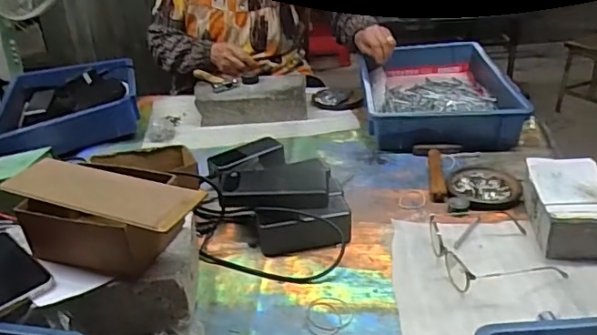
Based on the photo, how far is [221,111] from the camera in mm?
1067

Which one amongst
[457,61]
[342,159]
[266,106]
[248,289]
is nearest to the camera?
[248,289]

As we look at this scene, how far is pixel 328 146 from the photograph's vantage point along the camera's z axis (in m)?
0.975

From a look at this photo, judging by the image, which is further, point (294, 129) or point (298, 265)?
point (294, 129)

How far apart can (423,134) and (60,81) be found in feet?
2.574

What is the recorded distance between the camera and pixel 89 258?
0.609 meters

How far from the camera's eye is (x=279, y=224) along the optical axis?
0.730 meters

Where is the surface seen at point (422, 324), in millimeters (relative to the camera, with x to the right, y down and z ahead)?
(140, 177, 612)

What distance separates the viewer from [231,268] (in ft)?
2.356

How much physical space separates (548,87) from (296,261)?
7.070ft

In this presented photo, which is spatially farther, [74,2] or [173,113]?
[74,2]

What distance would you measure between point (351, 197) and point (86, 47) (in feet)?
3.742

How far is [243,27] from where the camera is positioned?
4.247ft

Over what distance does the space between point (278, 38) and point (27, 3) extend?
0.657m

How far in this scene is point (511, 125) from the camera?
0.926m

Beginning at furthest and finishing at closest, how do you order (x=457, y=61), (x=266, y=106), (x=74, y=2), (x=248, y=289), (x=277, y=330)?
(x=74, y=2) > (x=457, y=61) > (x=266, y=106) > (x=248, y=289) > (x=277, y=330)

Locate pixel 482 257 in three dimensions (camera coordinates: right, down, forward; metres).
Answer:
(0.239, 0.116, 0.704)

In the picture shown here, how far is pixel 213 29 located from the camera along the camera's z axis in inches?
50.52

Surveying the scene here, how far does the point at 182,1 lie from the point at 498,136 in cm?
76.7

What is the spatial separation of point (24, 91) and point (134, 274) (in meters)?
0.699

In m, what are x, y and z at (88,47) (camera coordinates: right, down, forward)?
(-0.629, -0.359, 1.632)

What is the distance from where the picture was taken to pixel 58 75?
46.15 inches

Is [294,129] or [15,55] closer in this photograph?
[294,129]
